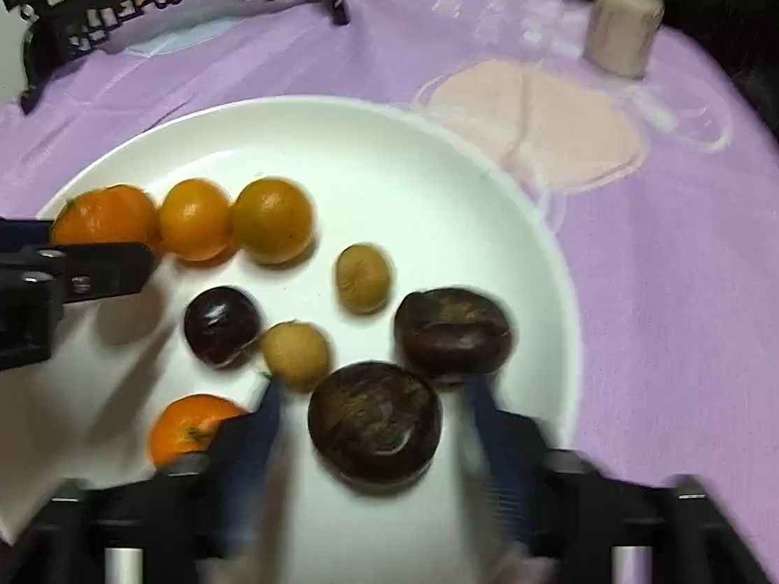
Of the dark purple-brown round fruit at pixel column 449, row 332 or the dark purple fruit at pixel column 220, row 318, which would a left-moving sweep hit last?
=> The dark purple fruit
To slide the dark purple-brown round fruit at pixel column 449, row 332 away from the dark purple fruit at pixel column 220, row 318, which way should I push it, left or right, from the camera's view?
=> Right
